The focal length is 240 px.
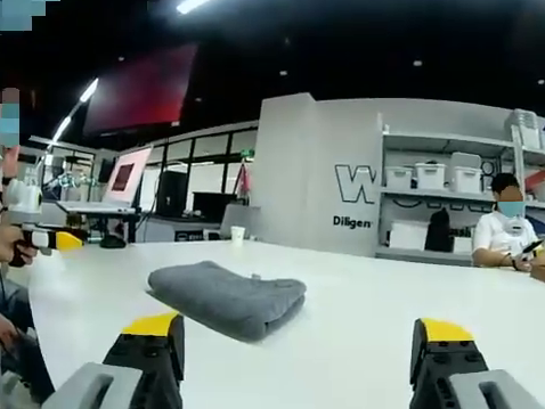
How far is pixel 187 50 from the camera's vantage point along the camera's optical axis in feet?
2.45

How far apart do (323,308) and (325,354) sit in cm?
16.6

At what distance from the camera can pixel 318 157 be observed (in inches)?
135.77

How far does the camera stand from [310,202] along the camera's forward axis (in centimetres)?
340.8

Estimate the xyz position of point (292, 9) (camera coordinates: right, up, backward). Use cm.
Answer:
(17.4, 214.3, -198.3)

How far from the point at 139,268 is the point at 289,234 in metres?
2.84

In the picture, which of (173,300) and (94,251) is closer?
(173,300)

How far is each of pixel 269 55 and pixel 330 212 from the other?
236.7cm

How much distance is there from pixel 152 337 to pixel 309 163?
3436 millimetres

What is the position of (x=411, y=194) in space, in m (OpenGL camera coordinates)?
(1.428, 0.112, -2.189)

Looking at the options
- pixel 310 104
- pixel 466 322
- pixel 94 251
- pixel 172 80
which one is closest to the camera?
pixel 466 322

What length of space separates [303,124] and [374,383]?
353.7cm

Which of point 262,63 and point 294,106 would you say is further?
point 294,106

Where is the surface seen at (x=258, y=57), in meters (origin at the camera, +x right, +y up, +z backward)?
(-0.228, 2.043, -2.884)

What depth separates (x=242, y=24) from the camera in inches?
90.14

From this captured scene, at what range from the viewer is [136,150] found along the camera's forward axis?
869mm

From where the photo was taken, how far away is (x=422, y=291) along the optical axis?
0.50m

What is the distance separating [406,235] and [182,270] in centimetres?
250.9

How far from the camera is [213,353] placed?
230 mm

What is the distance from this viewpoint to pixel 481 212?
2.23m

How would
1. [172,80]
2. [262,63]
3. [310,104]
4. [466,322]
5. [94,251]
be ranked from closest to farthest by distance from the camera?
[466,322] < [94,251] < [172,80] < [262,63] < [310,104]

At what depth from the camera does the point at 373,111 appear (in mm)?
3134

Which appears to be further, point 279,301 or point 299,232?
point 299,232
